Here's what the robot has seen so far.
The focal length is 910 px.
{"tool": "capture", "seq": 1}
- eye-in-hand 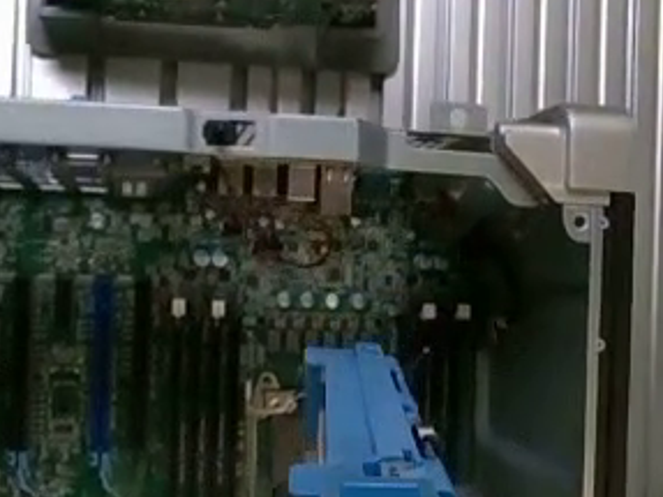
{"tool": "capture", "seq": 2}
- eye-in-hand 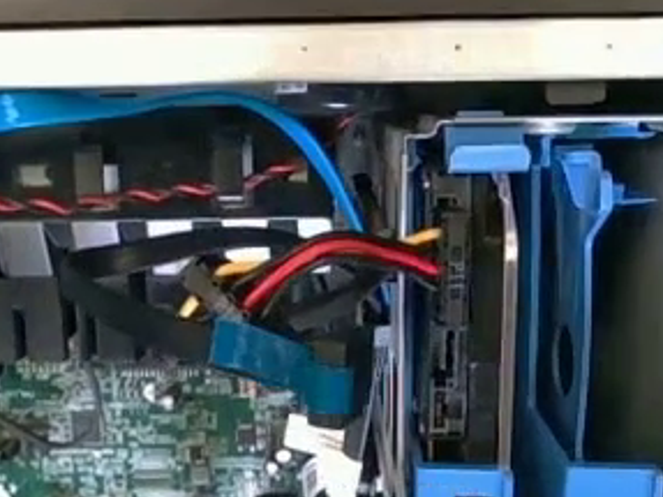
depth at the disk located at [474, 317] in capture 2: 7.7 in
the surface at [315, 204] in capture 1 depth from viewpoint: 19.2 in
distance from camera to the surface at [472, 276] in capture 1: 20.5 in
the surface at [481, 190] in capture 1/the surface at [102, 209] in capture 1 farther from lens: the surface at [102, 209] in capture 1
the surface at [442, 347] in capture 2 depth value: 7.8 in
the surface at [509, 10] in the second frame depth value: 6.6 in
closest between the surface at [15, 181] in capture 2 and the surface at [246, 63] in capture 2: the surface at [246, 63] in capture 2
